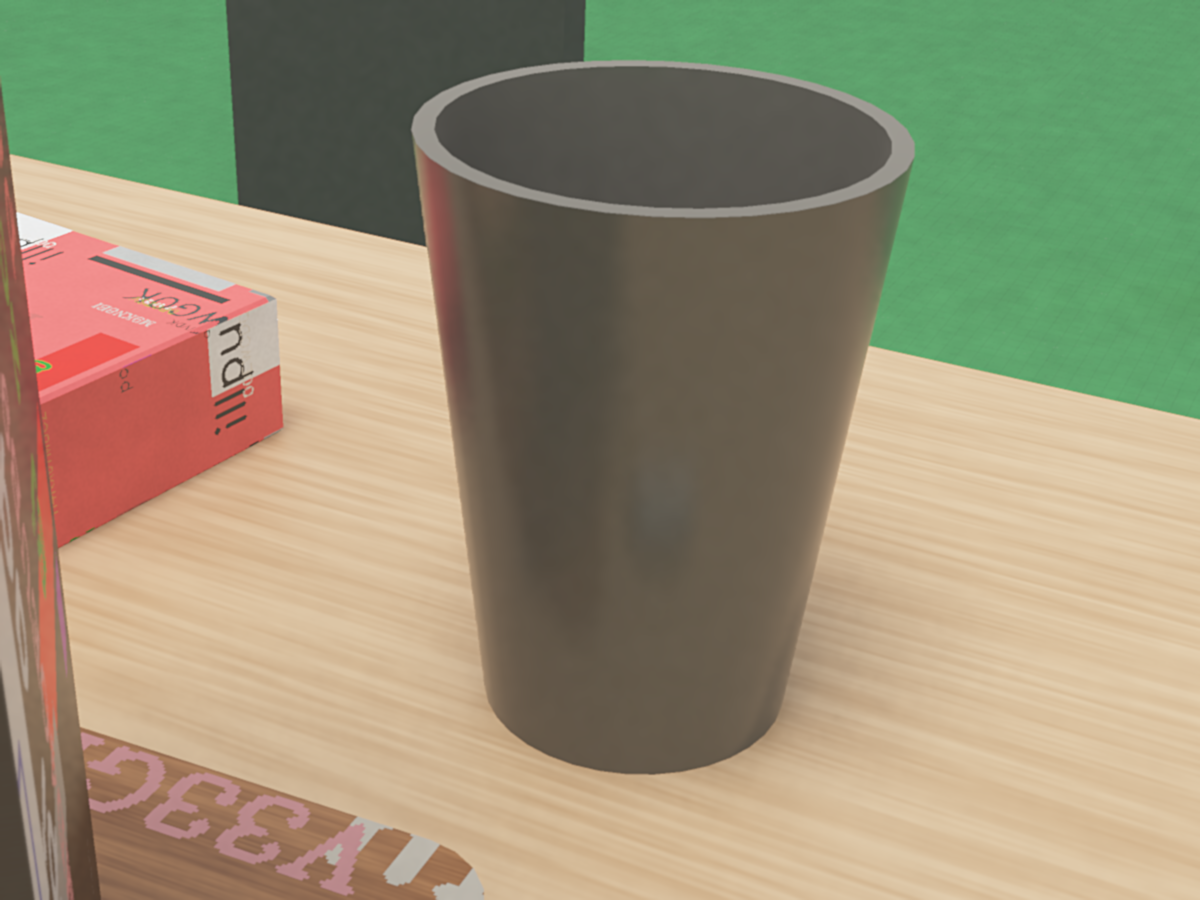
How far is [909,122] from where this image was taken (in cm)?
325.6

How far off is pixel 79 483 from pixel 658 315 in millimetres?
137

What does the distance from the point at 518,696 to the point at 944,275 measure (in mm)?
2411

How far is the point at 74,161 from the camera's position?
291.1 centimetres

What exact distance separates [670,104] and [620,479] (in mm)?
68

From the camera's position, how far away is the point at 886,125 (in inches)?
9.78

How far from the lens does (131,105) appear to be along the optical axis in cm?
318.4

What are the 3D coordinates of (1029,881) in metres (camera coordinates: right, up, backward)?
(0.059, -0.059, -0.247)

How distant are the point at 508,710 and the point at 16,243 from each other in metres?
0.115

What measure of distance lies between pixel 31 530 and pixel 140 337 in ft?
0.560

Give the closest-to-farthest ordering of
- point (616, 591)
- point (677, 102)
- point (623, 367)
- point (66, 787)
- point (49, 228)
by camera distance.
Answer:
1. point (66, 787)
2. point (623, 367)
3. point (616, 591)
4. point (677, 102)
5. point (49, 228)

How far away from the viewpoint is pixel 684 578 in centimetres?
24.5

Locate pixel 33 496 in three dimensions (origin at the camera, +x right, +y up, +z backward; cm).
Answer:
(-5.3, -0.4, -16.8)

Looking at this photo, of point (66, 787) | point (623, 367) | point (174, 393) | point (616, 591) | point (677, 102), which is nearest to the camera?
point (66, 787)

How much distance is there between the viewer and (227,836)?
0.249 meters

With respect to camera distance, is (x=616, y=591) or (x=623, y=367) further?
(x=616, y=591)

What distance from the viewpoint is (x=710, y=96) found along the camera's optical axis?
0.271 m

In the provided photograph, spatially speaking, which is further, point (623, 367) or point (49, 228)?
point (49, 228)

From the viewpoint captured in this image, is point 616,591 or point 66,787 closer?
point 66,787

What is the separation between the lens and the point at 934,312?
2482 millimetres

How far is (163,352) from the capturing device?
12.68 inches

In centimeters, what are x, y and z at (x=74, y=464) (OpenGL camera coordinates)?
(-9.1, -0.3, -31.1)

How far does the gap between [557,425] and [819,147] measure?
6.3 centimetres
